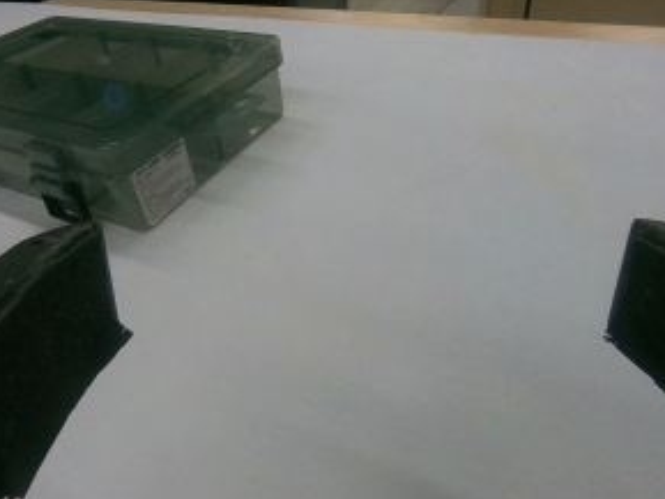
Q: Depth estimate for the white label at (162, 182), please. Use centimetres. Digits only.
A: 22.9
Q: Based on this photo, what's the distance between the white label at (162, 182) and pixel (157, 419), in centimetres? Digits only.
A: 11.3
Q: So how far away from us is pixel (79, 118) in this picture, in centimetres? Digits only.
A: 23.1
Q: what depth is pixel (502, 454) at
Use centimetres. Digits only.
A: 14.0
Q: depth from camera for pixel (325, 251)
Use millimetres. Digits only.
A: 211
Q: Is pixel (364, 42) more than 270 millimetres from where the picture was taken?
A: Yes
